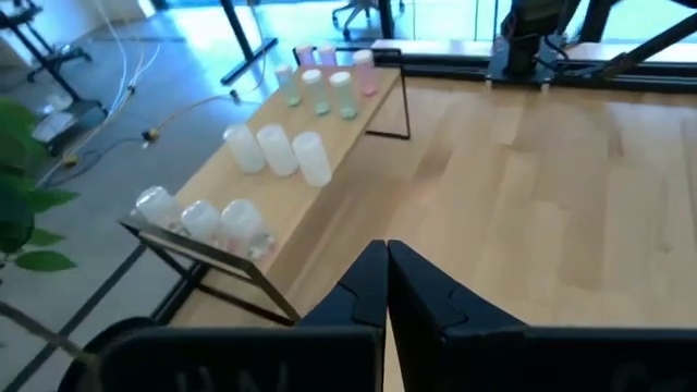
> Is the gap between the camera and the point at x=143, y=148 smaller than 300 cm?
Yes
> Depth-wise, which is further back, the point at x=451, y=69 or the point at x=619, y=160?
The point at x=451, y=69
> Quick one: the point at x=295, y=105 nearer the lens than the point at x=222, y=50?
Yes
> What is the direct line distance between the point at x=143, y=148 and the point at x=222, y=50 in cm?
Approx. 142 cm
